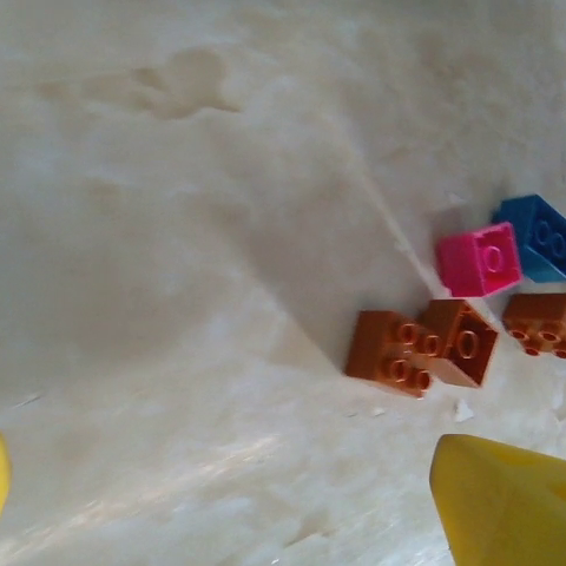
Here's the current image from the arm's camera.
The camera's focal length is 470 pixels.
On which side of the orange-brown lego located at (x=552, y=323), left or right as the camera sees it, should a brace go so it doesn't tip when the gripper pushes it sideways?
right

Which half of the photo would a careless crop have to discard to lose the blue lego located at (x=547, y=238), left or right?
right

